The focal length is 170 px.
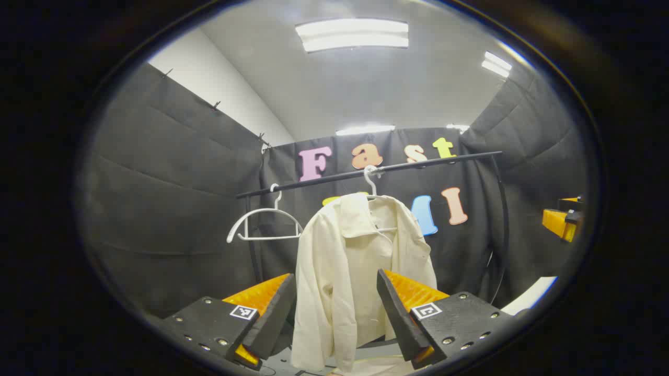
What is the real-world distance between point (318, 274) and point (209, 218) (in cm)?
81.6

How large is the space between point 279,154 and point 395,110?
2.054 meters

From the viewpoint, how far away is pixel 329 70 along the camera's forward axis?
1.703 metres

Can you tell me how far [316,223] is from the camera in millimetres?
342

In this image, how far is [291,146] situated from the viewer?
57.93 inches

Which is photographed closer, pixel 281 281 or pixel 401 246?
pixel 281 281

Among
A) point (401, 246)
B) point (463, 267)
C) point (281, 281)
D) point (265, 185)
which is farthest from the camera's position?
point (265, 185)

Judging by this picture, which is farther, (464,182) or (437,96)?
(437,96)

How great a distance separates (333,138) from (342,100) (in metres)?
1.385

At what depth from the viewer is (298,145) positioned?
1456 mm

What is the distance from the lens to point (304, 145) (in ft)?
4.728

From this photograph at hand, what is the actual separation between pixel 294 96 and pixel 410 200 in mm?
2357

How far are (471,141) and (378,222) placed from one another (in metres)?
1.410

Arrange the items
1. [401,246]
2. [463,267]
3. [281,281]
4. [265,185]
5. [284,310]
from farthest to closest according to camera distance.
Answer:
[265,185] > [463,267] > [401,246] > [281,281] > [284,310]

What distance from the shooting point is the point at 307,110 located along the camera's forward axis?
8.242 feet

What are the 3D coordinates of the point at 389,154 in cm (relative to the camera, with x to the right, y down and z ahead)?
(43.4, -32.3, 123.3)

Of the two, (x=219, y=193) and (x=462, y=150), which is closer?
(x=219, y=193)

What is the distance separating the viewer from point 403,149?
4.018ft

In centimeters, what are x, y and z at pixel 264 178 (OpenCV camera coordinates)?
(-59.2, -11.4, 134.8)

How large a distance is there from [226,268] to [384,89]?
2842 millimetres

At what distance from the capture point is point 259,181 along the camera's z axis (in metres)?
1.340

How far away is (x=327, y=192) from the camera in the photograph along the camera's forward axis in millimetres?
1191

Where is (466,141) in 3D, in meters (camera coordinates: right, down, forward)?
(1.205, -0.502, 1.094)
